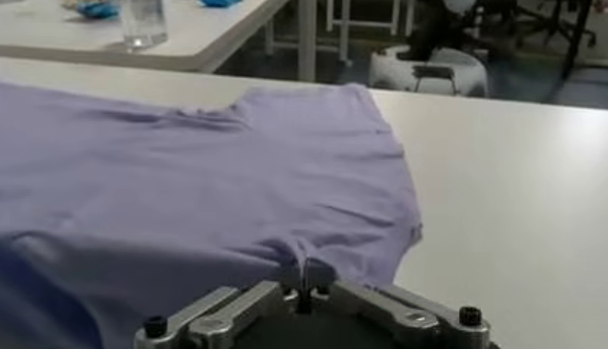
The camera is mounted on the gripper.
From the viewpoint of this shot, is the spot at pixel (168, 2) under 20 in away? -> Nope.
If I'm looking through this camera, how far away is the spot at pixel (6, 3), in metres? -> 1.014 m.
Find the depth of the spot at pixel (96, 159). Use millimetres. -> 449 mm.
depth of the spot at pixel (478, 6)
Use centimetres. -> 307.4 cm.
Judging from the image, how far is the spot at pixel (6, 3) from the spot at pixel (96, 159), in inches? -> 30.8 in.
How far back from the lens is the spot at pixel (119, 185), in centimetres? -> 40.4 cm.
